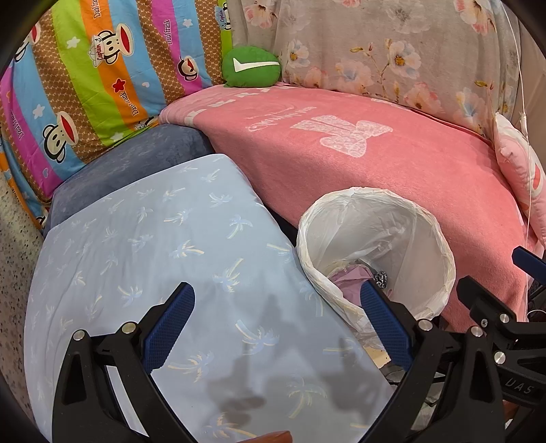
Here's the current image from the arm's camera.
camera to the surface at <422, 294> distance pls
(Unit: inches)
11.3 inches
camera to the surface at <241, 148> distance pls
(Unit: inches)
22.7 inches
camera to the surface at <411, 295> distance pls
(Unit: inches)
12.8 inches
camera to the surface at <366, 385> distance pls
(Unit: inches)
6.3 inches
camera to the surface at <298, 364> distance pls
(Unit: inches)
7.3 inches
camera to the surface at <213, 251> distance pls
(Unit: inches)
11.8 inches
